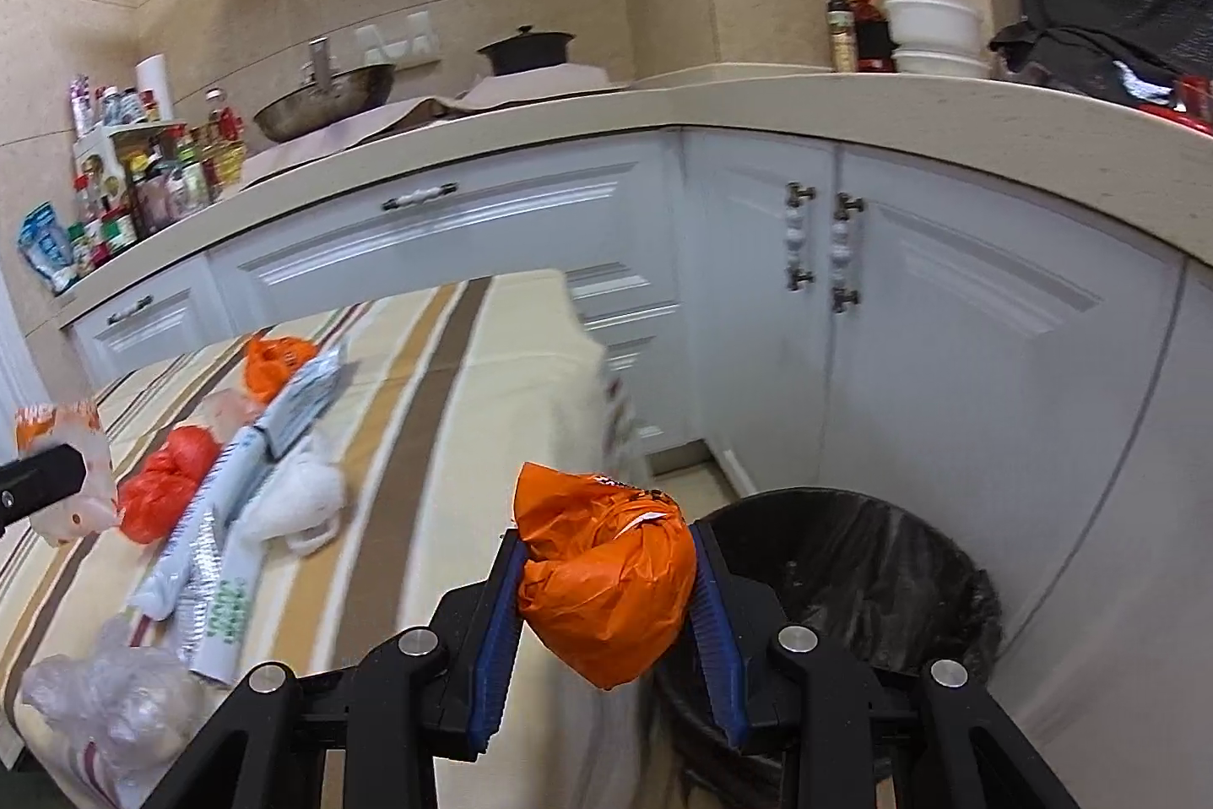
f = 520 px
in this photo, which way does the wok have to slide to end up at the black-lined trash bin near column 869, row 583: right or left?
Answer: right
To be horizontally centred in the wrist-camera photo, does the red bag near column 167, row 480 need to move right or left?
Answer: right
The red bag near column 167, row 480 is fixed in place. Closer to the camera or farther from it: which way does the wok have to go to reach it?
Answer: closer
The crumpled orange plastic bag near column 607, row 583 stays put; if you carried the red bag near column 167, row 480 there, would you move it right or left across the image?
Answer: right
